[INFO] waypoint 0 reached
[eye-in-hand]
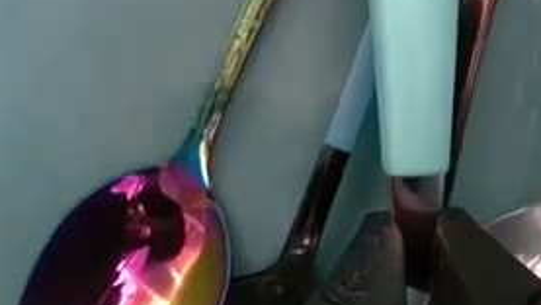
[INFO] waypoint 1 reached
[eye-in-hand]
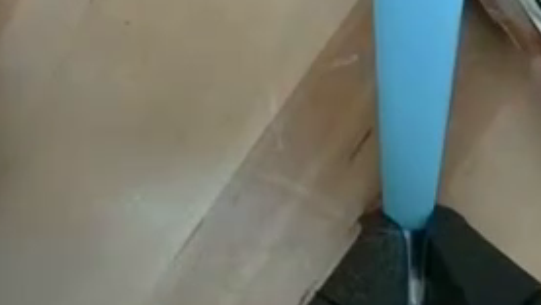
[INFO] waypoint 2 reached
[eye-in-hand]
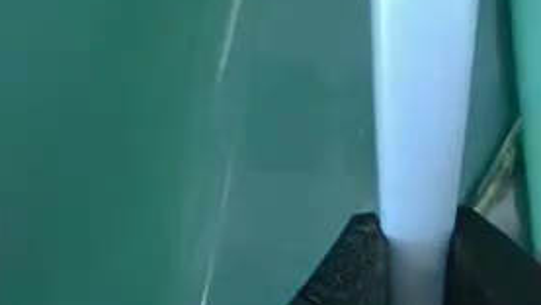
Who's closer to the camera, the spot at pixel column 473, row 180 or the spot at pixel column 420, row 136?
Between the spot at pixel column 473, row 180 and the spot at pixel column 420, row 136, the lens is nearest to the spot at pixel column 420, row 136.
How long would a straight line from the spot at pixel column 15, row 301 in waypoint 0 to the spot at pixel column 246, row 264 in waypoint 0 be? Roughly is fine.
The spot at pixel column 246, row 264 in waypoint 0 lies at a distance from the spot at pixel column 15, row 301 in waypoint 0 of about 5 cm.
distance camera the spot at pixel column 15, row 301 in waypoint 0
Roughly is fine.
In camera coordinates, the spot at pixel column 15, row 301 in waypoint 0 has a depth of 14 cm.
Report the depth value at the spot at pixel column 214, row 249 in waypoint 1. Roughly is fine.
From the lens, the spot at pixel column 214, row 249 in waypoint 1 is about 11 cm away.
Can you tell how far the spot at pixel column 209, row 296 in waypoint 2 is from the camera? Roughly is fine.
The spot at pixel column 209, row 296 in waypoint 2 lies at roughly 19 cm from the camera.
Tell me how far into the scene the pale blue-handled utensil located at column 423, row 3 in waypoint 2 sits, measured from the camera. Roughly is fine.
From where the picture was taken, the pale blue-handled utensil located at column 423, row 3 in waypoint 2 is about 8 cm away.
